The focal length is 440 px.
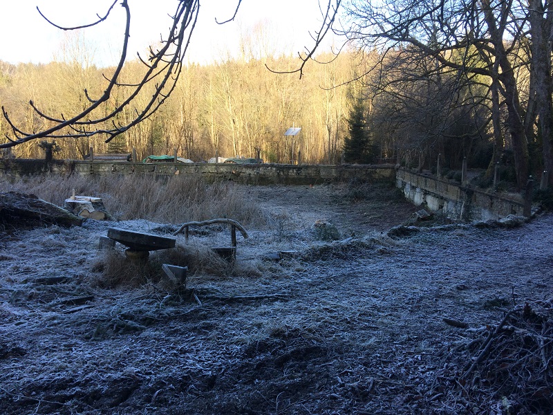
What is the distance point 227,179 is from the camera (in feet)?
74.5

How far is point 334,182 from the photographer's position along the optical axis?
22641 millimetres

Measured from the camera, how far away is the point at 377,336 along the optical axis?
10.2ft

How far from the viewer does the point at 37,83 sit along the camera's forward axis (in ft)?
100

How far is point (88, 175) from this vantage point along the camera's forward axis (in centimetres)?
2050

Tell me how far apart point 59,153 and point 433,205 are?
23.2m

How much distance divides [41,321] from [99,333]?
1.80 feet

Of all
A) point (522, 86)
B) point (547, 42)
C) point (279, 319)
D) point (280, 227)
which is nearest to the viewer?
point (279, 319)

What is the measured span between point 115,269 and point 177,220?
17.8 ft

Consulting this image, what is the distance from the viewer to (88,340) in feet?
10.3

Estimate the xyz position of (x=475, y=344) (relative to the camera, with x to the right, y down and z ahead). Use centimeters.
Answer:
(120, 83, 265)

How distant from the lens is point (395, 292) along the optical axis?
13.5 ft

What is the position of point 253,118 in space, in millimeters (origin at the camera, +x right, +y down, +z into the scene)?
(-1544, -5922, 29125)

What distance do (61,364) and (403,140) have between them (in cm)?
1903

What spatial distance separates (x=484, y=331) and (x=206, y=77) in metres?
31.4

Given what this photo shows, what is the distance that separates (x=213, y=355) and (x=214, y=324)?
53cm

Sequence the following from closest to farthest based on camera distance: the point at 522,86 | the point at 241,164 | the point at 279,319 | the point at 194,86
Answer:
the point at 279,319 → the point at 522,86 → the point at 241,164 → the point at 194,86

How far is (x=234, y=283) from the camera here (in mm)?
4426

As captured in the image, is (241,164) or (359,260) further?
(241,164)

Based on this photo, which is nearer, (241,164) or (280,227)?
(280,227)

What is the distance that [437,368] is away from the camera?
8.40 feet

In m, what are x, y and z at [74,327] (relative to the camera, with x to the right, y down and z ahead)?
(-1.55, 0.92, 3.34)

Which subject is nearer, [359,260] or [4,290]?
[4,290]
